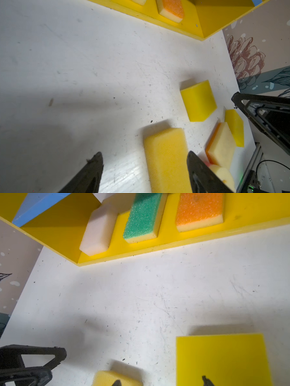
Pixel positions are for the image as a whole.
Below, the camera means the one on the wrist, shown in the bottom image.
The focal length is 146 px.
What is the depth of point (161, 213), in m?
0.269
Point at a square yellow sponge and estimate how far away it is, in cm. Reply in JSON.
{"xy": [235, 355], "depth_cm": 13.3}
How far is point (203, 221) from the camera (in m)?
0.208
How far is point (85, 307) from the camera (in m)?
0.321
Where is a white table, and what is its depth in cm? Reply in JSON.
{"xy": [247, 276], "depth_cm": 18.1}
